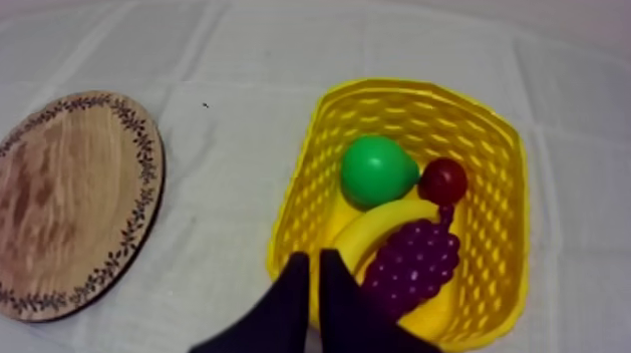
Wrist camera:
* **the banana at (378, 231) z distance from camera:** 0.327 metres.
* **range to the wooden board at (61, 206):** 0.381 metres.
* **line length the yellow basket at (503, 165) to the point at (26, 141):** 0.579 metres.
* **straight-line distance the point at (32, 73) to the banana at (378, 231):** 0.598 metres.
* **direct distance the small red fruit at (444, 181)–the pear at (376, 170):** 0.067 metres.
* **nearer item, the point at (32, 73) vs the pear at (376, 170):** The pear at (376, 170).
